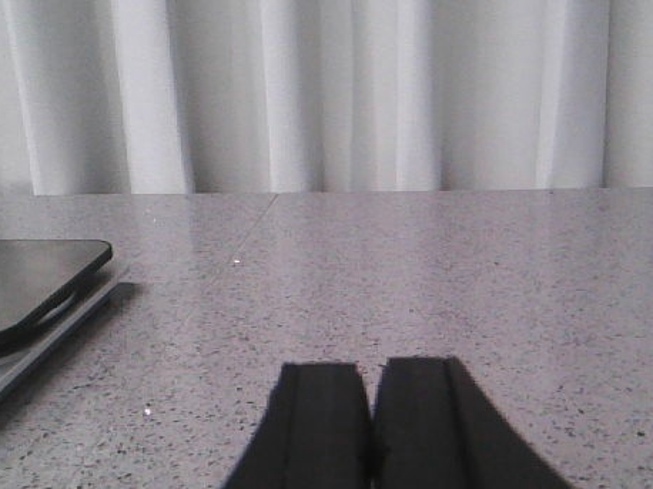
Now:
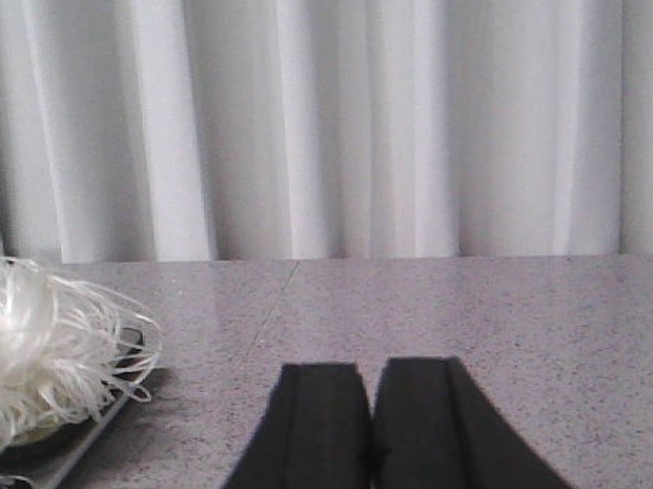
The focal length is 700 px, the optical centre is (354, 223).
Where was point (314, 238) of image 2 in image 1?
[294, 171]
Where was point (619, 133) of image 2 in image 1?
[605, 63]
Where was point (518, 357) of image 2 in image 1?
[497, 273]
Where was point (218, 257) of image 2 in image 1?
[195, 189]
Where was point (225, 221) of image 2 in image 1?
[202, 154]
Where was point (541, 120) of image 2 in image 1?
[526, 49]
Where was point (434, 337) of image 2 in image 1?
[412, 257]
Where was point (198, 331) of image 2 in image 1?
[172, 252]
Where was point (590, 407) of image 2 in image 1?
[570, 314]
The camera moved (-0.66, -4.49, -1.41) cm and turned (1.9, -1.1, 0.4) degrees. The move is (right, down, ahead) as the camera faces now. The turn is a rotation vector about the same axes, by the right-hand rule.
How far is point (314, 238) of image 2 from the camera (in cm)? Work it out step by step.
In image 1: (294, 171)
Lens distortion: small
Corrected for the turn = (294, 171) rotated by (-1.9, 1.1, -0.4) degrees = (307, 195)
Parallax in y = 195 - 238 = -43 px
Pixels from centre = 195 - 223 = -28 px
Depth = (focal length * move down - pixels from centre * move ahead) / parallax = (700 * (-4.49) - (-28) * (-1.41)) / (-43) = (-3143 - 39.48) / (-43) = -3182.48 / (-43) = 74.0 cm
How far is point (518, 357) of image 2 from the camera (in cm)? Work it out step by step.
In image 1: (497, 273)
Lens distortion: small
Corrected for the turn = (497, 273) rotated by (-1.9, 1.1, -0.4) degrees = (512, 296)
Parallax in y = 296 - 357 = -61 px
Pixels from centre = 296 - 223 = 73 px
Depth = (focal length * move down - pixels from centre * move ahead) / parallax = (700 * (-4.49) - 73 * (-1.41)) / (-61) = (-3143 - (-102.93)) / (-61) = -3040.07 / (-61) = 49.8 cm
